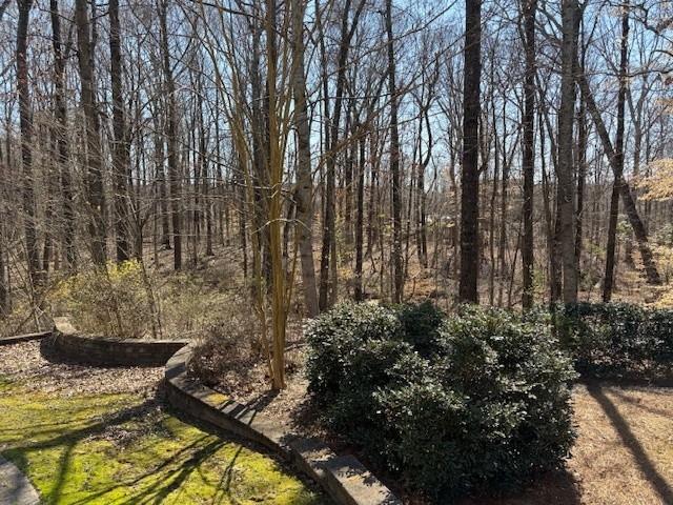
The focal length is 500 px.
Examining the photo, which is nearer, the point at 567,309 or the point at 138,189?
the point at 567,309

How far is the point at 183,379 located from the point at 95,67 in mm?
8977

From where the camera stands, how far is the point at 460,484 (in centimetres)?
275

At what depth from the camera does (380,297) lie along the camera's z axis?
54.0 ft

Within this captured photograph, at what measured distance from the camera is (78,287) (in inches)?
311

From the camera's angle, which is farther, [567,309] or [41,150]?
[41,150]

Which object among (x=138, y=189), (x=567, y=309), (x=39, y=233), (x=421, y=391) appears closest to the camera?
(x=421, y=391)

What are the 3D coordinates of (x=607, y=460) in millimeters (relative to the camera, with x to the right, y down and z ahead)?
(1845, 1415, 3395)

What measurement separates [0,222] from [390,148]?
1082 centimetres

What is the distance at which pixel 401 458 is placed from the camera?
9.69 ft

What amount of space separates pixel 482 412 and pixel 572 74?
637cm

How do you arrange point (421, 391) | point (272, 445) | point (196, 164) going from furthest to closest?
1. point (196, 164)
2. point (272, 445)
3. point (421, 391)

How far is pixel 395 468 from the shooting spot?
296 cm

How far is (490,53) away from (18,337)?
47.7 ft

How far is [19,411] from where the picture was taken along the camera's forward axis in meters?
5.03

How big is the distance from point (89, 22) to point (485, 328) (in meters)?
10.1

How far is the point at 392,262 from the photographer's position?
16281 mm

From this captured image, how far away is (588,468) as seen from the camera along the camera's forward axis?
3.25 m

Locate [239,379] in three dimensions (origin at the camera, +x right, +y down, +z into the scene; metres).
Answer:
(-0.97, 1.26, 4.95)

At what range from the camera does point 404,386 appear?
3.23 meters

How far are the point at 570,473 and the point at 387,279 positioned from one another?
1445 cm

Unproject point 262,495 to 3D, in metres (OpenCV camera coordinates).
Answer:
(-0.46, 1.52, 3.12)

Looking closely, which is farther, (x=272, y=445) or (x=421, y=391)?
(x=272, y=445)
